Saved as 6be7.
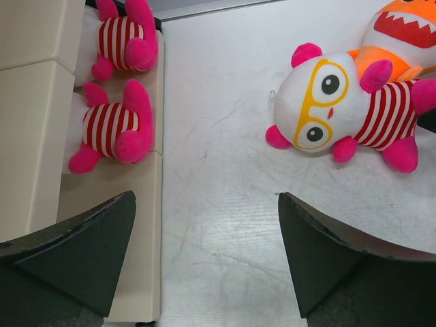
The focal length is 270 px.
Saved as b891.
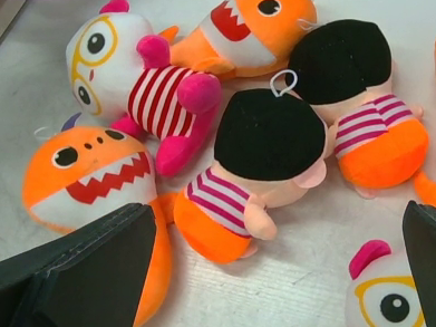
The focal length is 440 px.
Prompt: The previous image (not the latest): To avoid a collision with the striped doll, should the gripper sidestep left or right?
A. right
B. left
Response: A.

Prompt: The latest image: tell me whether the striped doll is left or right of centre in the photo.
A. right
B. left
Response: A.

